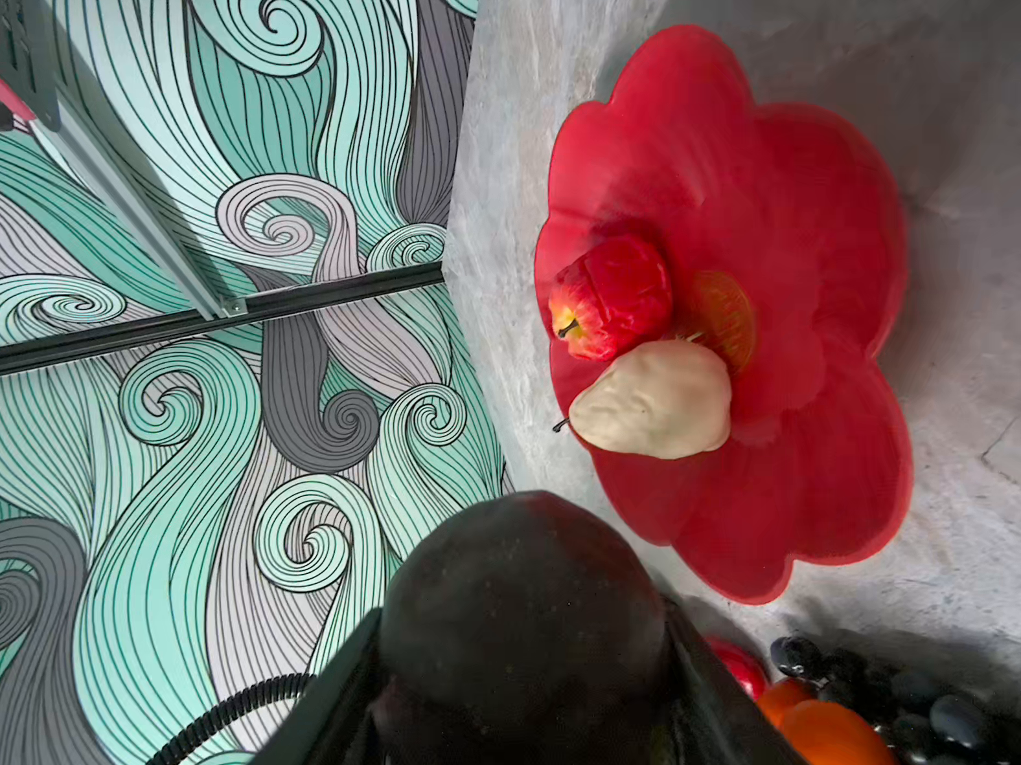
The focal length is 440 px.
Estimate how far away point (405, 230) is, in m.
0.75
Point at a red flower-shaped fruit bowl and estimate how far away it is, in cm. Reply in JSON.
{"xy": [757, 192], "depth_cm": 20.6}
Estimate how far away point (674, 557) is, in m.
0.35
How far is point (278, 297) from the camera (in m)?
0.77
